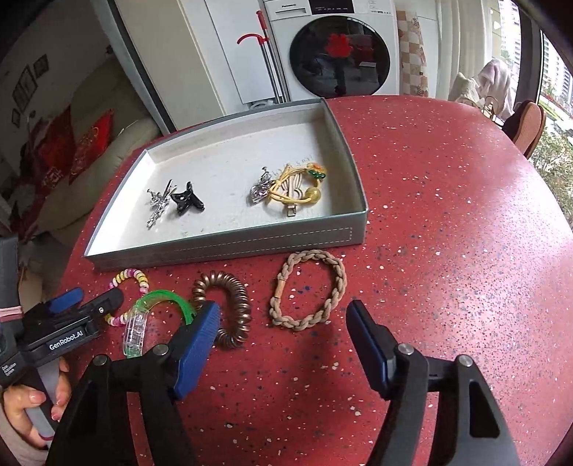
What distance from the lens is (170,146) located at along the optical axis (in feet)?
0.997

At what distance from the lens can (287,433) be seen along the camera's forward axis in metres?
0.095

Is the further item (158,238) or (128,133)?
(128,133)

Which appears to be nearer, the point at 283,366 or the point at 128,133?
the point at 283,366

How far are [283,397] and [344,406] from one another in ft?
0.125

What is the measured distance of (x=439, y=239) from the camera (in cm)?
15.0

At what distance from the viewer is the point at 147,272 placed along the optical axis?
0.624 ft

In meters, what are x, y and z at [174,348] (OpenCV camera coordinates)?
(-0.042, 0.043, 0.069)

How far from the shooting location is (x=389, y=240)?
0.524 ft

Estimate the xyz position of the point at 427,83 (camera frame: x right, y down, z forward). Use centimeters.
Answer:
(77.8, -84.3, 86.3)

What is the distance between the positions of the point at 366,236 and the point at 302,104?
20.5cm

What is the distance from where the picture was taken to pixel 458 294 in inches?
4.79

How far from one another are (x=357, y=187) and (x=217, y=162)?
7.40 inches

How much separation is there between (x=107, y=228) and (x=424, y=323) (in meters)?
0.340

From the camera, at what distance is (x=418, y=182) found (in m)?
0.189

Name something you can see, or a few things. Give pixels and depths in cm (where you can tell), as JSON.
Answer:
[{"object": "brown spiral hair tie", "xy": [244, 301]}, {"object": "grey tray", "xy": [251, 246], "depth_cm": 16.2}, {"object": "beige braided bracelet", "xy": [337, 286]}]

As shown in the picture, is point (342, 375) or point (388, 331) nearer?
point (388, 331)

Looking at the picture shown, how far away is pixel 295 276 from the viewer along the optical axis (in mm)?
159
